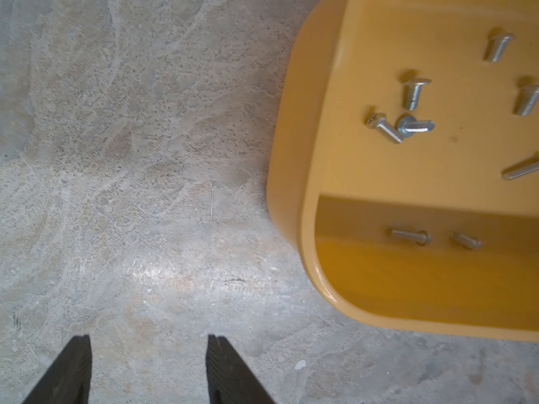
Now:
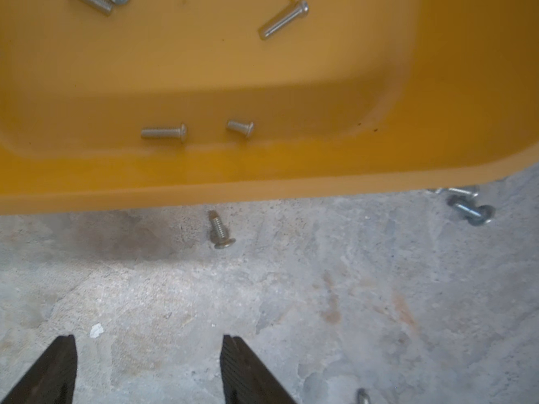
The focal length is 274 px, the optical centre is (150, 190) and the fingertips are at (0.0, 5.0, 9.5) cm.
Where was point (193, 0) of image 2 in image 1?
[462, 140]
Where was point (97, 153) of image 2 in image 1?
[351, 242]
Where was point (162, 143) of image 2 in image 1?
[402, 242]
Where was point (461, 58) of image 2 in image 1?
out of view
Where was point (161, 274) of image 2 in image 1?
[362, 332]
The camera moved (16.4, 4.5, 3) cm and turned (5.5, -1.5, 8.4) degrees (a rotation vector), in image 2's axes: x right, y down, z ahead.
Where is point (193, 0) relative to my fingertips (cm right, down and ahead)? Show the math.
Same point in image 1: (462, 140)
Lens distortion: small
Without the rotation = (462, 140) rotated by (-5.5, 1.5, -8.4) degrees = (463, 120)
Parallax in x = 463 - 193 = 270 px
Pixels from centre = 463 - 150 = 313 px
Depth = (focal length * move right - pixels from centre * move ahead) / parallax = (274 * 16.4 - 313 * 3) / 270 = (4493.6 - 939) / 270 = 3554.6 / 270 = 13.2 cm
Right of the camera: about 2.0 cm
Down from the camera: about -8.7 cm
Offset = (right, down, depth) - fingertips = (2.0, -8.7, 13.2) - (0.0, 5.0, 9.5) = (2.0, -13.7, 3.7) cm
If I closed now, would that point be between the fingertips? no
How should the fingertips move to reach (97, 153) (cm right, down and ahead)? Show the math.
Same point in image 1: (351, 242)
Lens distortion: small
Without the rotation = (351, 242) rotated by (-5.5, 1.5, -8.4) degrees = (374, 239)
Parallax in x = 374 - 97 = 277 px
Pixels from centre = 374 - 150 = 224 px
Depth = (focal length * move right - pixels from centre * move ahead) / parallax = (274 * 16.4 - 224 * 3) / 277 = (4493.6 - 672) / 277 = 3821.6 / 277 = 13.8 cm
Right of the camera = (x - centre x) * depth / focal length = (97 - 150) * 13.8 / 274 = -2.7 cm
Down from the camera = (y - centre y) * depth / focal length = (153 - 190) * 13.8 / 274 = -1.9 cm
Offset = (right, down, depth) - fingertips = (-2.7, -1.9, 13.8) - (0.0, 5.0, 9.5) = (-2.7, -6.9, 4.3) cm
If I closed now, would that point be between the fingertips? no
